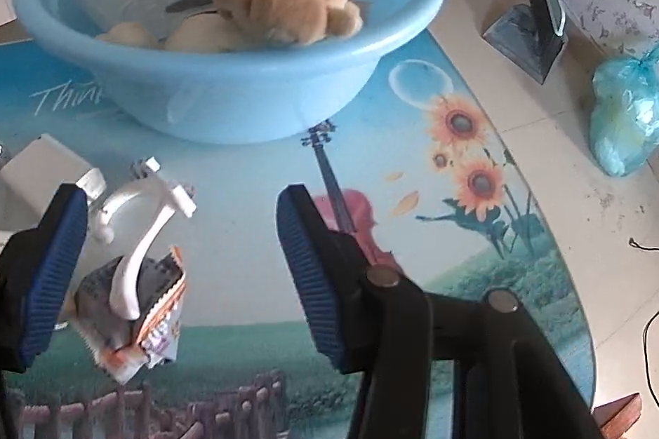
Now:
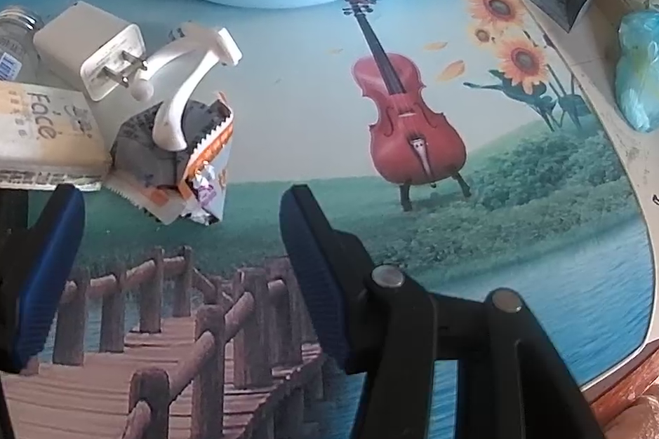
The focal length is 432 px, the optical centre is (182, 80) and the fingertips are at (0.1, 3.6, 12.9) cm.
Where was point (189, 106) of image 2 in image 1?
[144, 265]
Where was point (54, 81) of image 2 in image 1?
[21, 217]
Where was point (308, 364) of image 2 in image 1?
out of view
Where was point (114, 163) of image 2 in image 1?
[78, 311]
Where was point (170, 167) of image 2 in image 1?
[126, 329]
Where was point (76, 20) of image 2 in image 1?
[40, 157]
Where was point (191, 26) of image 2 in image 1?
[151, 166]
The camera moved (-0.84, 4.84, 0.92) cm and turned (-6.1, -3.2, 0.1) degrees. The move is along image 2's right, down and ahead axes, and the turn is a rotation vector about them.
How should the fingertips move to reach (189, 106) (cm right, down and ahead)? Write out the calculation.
Match in image 1: (144, 265)
Lens distortion: too large to triangulate
Depth by eye ≈ 16.5 cm
Right of the camera = (x - centre x) × depth / focal length = (189 - 182) × 16.5 / 432 = 0.3 cm
Down from the camera = (y - centre y) × depth / focal length = (106 - 80) × 16.5 / 432 = 1.0 cm
From the fingertips = (right, down, depth) - fingertips = (0.3, 1.0, 16.5) - (0.1, 3.6, 12.9) = (0.2, -2.6, 3.6) cm
If I closed now, would that point be between the fingertips? no
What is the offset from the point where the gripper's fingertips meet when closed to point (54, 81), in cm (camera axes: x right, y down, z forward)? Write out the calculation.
Match in image 1: (21, 217)
Lens distortion: too large to triangulate
Depth by eye ≈ 20.3 cm
Right of the camera ≈ -6.2 cm
Down from the camera ≈ 0.1 cm
From the fingertips = (right, down, depth) - fingertips = (-6.2, 0.1, 20.3) - (0.1, 3.6, 12.9) = (-6.3, -3.5, 7.4) cm
If I closed now, would that point be between the fingertips? no
